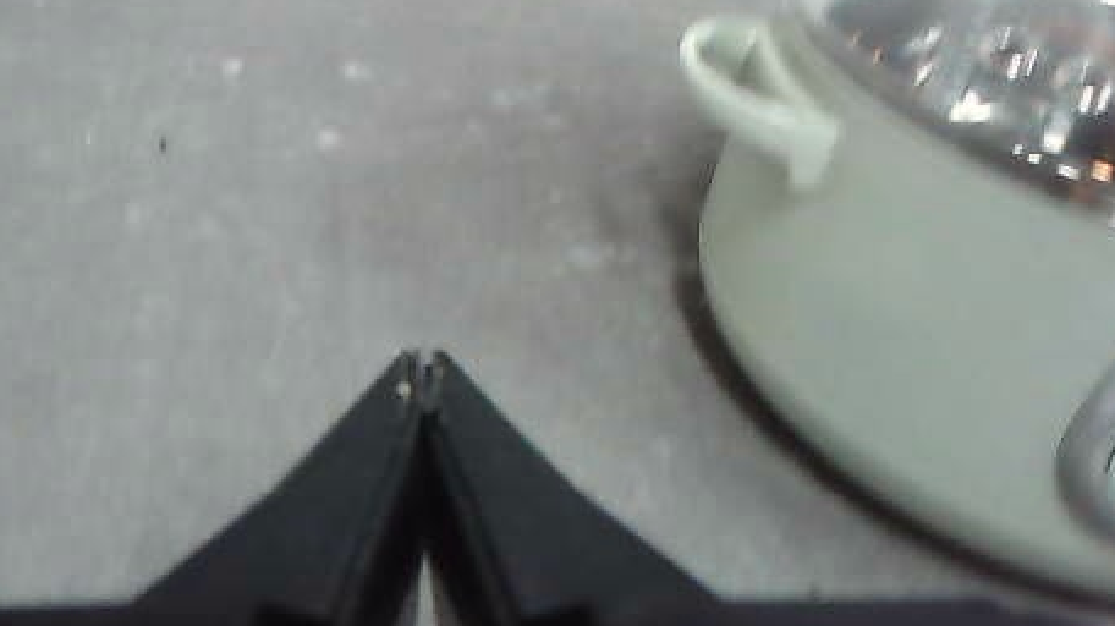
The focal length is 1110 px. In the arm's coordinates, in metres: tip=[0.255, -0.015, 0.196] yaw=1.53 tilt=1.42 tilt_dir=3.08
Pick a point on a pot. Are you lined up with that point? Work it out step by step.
Pot: at (918, 311)
Spot straight below the gripper: below the picture
Gap right in the picture ≈ 0.154 m
Gap up in the picture ≈ 0.156 m
Picture right, in the arm's axes = (cos(yaw), sin(yaw)) = (cos(1.53), sin(1.53)) = (0.041, 0.999)
Picture up, in the arm's axes = (-sin(yaw), cos(yaw)) = (-0.999, 0.041)
Move = gap right * picture right + gap up * picture up = 0.154 * (0.041, 0.999) + 0.156 * (-0.999, 0.041) = (-0.150, 0.160) m
Goal = tip + move = (0.255, -0.015) + (-0.150, 0.160) = (0.105, 0.145) m
Distance to move = sqrt((-0.150)^2 + 0.160^2) = 0.219 m
Lined up (within 0.02 m)? 0.219 >= 0.02, so no
